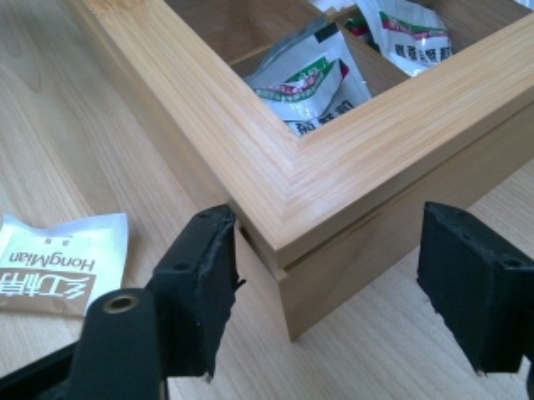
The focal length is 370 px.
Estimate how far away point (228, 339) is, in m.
0.159
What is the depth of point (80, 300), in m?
0.164
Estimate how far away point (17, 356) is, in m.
0.157
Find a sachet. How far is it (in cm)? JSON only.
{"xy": [53, 261], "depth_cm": 17.0}
